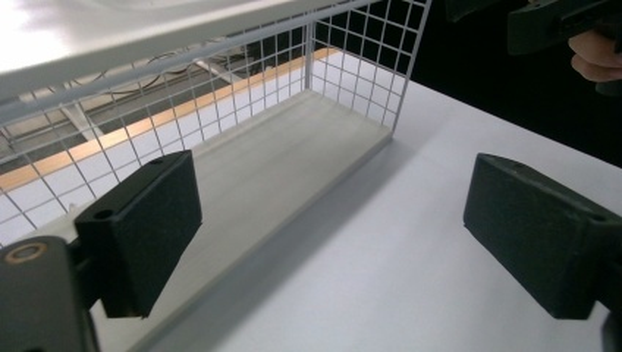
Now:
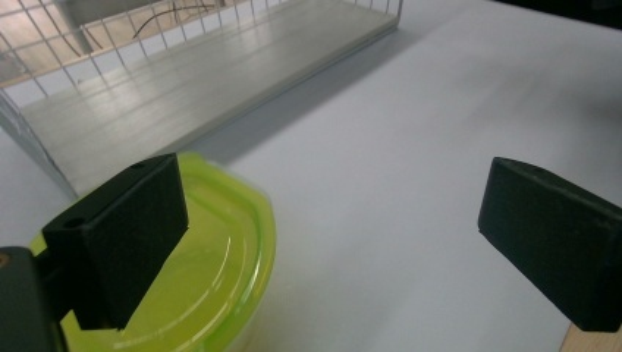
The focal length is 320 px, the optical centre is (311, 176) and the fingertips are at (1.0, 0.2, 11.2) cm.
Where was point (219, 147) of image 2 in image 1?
[229, 301]
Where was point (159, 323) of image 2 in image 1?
out of view
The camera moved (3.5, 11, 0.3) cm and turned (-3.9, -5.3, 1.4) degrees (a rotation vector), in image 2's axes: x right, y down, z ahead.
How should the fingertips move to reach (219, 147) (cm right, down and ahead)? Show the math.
Match in image 1: (229, 301)
Lens distortion: small
Corrected for the turn = (229, 301) rotated by (3.9, 5.3, -1.4) degrees = (264, 276)
Shift in y = 276 - 147 = 129 px
Pixels from centre = 276 - 176 = 100 px
Depth = (focal length * move down - pixels from centre * move ahead) / shift = (320 * 11 - 100 * 0.3) / 129 = (3520 - 30) / 129 = 3490 / 129 = 27.1 cm
Right of the camera = (x - centre x) * depth / focal length = (219 - 311) * 27.1 / 320 = -7.8 cm
Down from the camera = (y - centre y) * depth / focal length = (147 - 176) * 27.1 / 320 = -2.5 cm
From the fingertips = (right, down, depth) - fingertips = (-7.8, -2.5, 27.1) - (1.0, 0.2, 11.2) = (-8.8, -2.7, 15.9) cm
Between the fingers? no
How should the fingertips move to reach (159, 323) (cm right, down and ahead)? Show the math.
Match in image 1: out of view, so can't triangulate
Depth by eye ~ 16.4 cm
Right of the camera = (x - centre x) * depth / focal length = (159 - 311) * 16.4 / 320 = -7.8 cm
Down from the camera = (y - centre y) * depth / focal length = (323 - 176) * 16.4 / 320 = 7.5 cm
From the fingertips = (right, down, depth) - fingertips = (-7.8, 7.5, 16.4) - (1.0, 0.2, 11.2) = (-8.8, 7.3, 5.2) cm
Between the fingers? no
